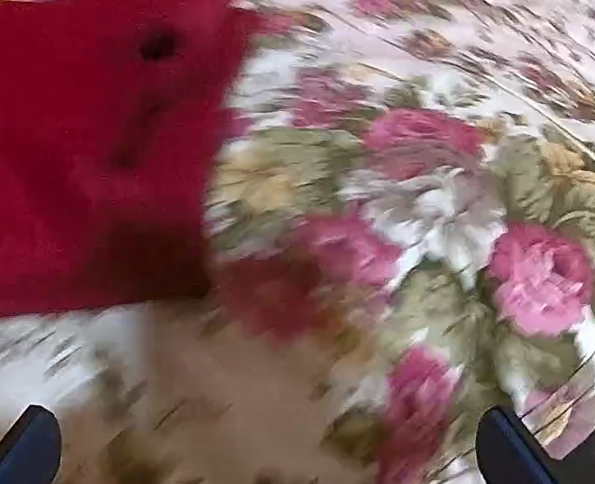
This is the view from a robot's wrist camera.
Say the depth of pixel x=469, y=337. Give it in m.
0.196 m or so.
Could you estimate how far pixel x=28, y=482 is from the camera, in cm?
Around 8.4 cm.
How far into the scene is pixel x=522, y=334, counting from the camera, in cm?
19.5 cm or so.
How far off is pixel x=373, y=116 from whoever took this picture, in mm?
263 mm, roughly.
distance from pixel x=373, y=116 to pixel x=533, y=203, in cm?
About 9.6 cm, straight-line.
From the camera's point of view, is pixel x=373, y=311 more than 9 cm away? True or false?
True
